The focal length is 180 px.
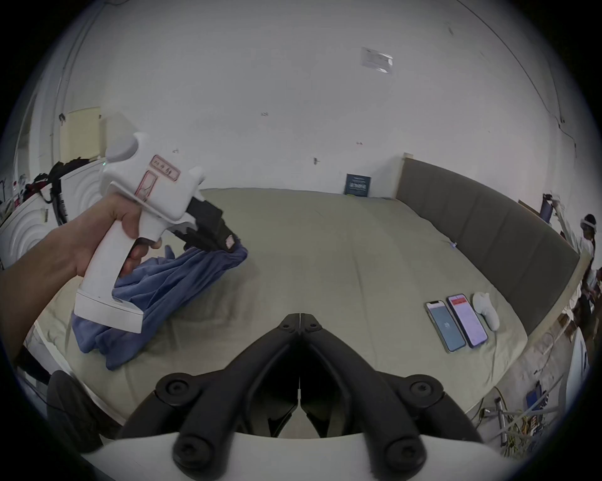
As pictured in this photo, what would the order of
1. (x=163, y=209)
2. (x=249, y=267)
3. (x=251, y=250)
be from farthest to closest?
(x=251, y=250) > (x=249, y=267) > (x=163, y=209)

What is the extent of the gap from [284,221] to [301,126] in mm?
685

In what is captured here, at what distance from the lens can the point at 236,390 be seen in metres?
0.043

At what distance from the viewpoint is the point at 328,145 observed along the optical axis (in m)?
1.002

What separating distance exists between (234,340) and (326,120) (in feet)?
3.773

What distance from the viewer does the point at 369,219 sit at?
721mm

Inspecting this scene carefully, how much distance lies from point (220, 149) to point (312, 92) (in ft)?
2.218

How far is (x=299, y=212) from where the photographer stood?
73.7cm

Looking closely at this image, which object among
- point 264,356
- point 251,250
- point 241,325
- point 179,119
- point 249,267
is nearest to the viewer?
point 264,356

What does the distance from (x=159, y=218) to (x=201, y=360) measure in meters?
0.227

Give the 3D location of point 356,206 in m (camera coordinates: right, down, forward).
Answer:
(0.275, -0.172, 0.854)

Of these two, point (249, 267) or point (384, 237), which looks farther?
point (384, 237)

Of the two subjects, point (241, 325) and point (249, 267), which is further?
point (249, 267)

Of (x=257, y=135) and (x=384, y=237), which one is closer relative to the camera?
(x=384, y=237)

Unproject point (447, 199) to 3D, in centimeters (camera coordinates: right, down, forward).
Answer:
(65.8, -18.5, 61.2)

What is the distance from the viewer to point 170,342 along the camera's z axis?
0.748 ft

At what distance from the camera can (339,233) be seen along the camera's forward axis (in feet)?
1.961

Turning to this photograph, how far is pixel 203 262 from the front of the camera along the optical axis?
0.278 meters

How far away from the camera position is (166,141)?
0.895 metres

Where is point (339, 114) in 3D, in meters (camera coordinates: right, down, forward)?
(0.234, -0.774, 0.897)

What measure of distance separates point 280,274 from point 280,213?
0.361 m

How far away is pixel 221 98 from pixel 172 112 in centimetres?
38.3

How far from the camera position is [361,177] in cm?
111.1
